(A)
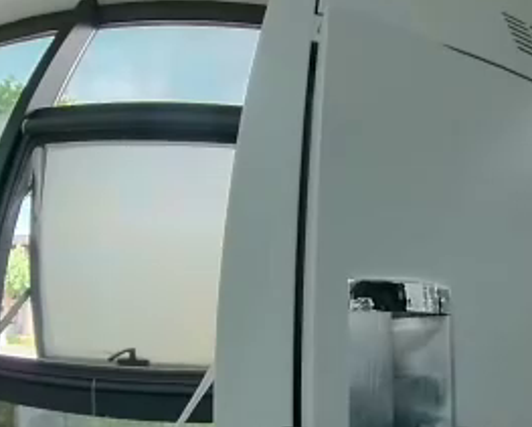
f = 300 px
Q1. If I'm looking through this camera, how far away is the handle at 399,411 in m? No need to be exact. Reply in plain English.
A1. Roughly 0.08 m from the viewpoint.

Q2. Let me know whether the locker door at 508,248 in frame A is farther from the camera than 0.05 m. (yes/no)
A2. yes

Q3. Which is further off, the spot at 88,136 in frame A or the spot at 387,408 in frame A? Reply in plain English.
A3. Farther: the spot at 88,136 in frame A

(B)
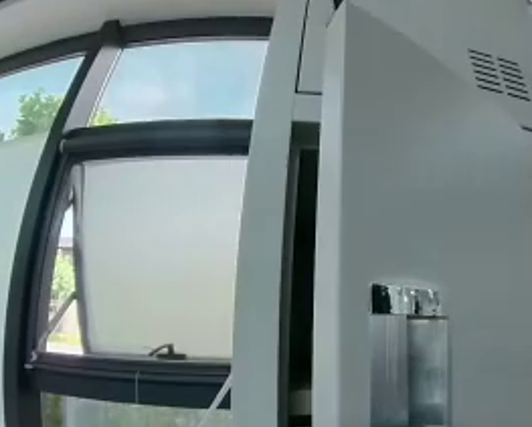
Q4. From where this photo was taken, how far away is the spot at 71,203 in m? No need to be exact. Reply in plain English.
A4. It's 1.17 m away.

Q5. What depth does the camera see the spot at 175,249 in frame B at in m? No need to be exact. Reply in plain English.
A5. I'd estimate 1.13 m.

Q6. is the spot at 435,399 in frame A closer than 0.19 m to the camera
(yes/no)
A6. yes

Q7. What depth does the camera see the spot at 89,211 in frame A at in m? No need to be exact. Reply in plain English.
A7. It's roughly 1.04 m from the lens.

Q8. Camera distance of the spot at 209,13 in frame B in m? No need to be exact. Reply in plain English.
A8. 1.40 m from the camera.

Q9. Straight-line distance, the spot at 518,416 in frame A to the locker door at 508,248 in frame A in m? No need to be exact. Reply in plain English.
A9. About 0.08 m.

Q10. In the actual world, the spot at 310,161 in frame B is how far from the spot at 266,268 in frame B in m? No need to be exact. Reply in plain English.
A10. Close to 0.11 m.

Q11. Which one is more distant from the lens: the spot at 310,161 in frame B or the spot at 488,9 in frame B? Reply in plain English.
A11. I'd go with the spot at 488,9 in frame B.

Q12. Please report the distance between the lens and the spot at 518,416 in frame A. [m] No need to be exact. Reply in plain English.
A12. I'd estimate 0.08 m.

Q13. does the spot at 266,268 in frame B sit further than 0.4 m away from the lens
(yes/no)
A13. no

